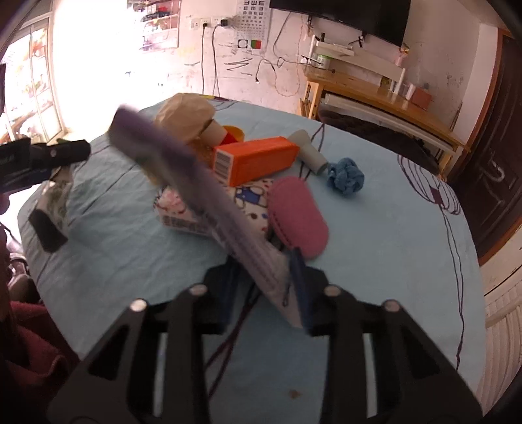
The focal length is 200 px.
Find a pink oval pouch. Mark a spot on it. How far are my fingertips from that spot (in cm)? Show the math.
Where the fingertips would meet: at (266, 261), depth ≈ 12.9 cm
Pink oval pouch: at (296, 219), depth ≈ 13.3 cm
Forward = object depth - fingertip depth = 13.3 - 12.9 = 0.4 cm
Right of the fingertips ≈ 2.0 cm
Down from the fingertips ≈ -2.7 cm
Total distance = √(forward² + right² + down²) = √(0.4² + 2.0² + (-2.7)²) = 3.4 cm
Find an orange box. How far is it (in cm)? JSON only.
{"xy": [238, 162], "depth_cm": 14.2}
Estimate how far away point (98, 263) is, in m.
0.10
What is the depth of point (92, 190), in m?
0.15
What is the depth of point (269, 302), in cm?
11.2
